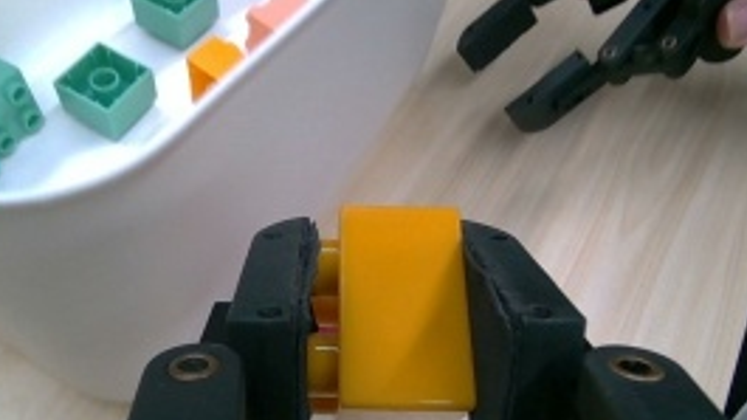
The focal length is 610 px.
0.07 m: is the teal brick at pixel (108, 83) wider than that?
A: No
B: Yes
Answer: A
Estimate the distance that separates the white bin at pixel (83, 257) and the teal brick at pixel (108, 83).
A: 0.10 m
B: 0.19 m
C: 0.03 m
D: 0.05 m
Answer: B
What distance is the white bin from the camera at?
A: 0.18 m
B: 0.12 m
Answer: B
